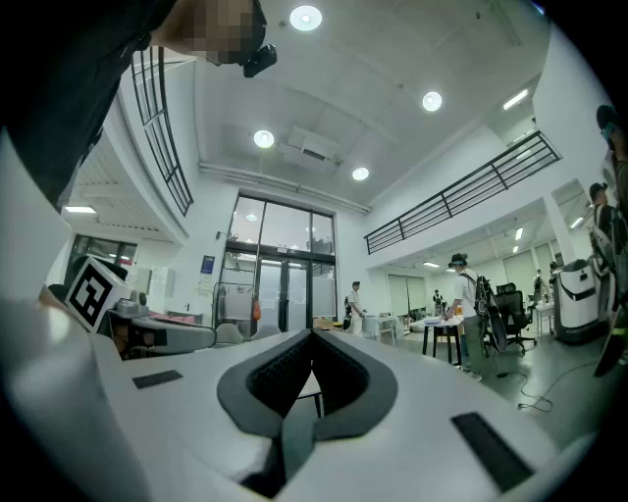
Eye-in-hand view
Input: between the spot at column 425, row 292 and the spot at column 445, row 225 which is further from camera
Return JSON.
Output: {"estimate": "spot at column 425, row 292"}
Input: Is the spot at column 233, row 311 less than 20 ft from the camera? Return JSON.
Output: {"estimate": true}
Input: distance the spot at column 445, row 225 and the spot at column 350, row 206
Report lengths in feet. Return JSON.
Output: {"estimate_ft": 11.4}
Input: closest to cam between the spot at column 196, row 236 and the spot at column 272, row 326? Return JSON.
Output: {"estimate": "spot at column 272, row 326"}
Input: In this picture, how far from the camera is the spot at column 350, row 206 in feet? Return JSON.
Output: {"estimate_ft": 18.4}
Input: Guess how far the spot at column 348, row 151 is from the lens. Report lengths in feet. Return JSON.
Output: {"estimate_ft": 14.0}
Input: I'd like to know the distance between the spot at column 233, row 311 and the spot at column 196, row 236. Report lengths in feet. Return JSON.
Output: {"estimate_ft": 7.1}
